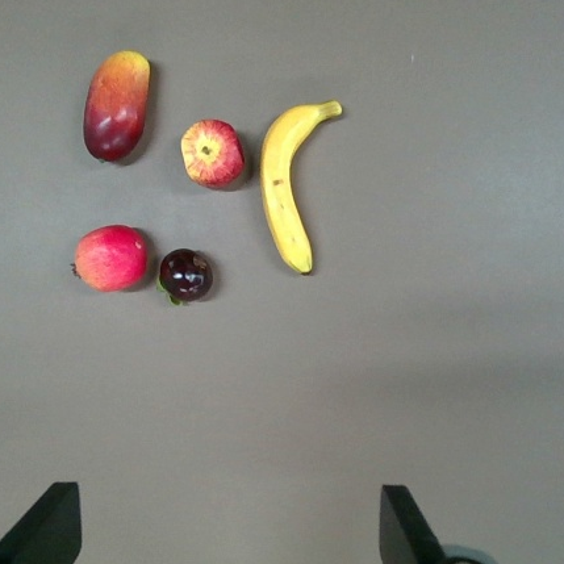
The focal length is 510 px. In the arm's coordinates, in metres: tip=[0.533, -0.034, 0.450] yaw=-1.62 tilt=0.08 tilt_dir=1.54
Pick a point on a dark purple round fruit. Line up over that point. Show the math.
Dark purple round fruit: pixel (186, 276)
Going straight down, the gripper lands at: (284, 335)
Offset right in the image ≈ -0.106 m
Offset up in the image ≈ 0.074 m
Image right, in the arm's axes = (cos(yaw), sin(yaw)) = (cos(-1.62), sin(-1.62)) = (-0.049, -0.999)
Image up, in the arm's axes = (-sin(yaw), cos(yaw)) = (0.999, -0.049)
Move = offset right · image right + offset up · image up = -0.106 · (-0.049, -0.999) + 0.074 · (0.999, -0.049) = (0.079, 0.102) m
Goal = tip + move = (0.533, -0.034) + (0.079, 0.102) = (0.612, 0.068) m
Length of the move = √(0.079² + 0.102²) = 0.129 m
Lined up before moving (within 0.02 m)? 0.129 ≥ 0.02, so no
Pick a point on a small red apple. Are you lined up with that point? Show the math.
Small red apple: pixel (212, 151)
Going straight down, the gripper lands at: (284, 335)
Offset right in the image ≈ -0.069 m
Offset up in the image ≈ 0.204 m
Image right, in the arm's axes = (cos(yaw), sin(yaw)) = (cos(-1.62), sin(-1.62)) = (-0.049, -0.999)
Image up, in the arm's axes = (-sin(yaw), cos(yaw)) = (0.999, -0.049)
Move = offset right · image right + offset up · image up = -0.069 · (-0.049, -0.999) + 0.204 · (0.999, -0.049) = (0.207, 0.059) m
Goal = tip + move = (0.533, -0.034) + (0.207, 0.059) = (0.740, 0.025) m
Length of the move = √(0.207² + 0.059²) = 0.215 m
Lined up (within 0.02 m)? 0.215 ≥ 0.02, so no
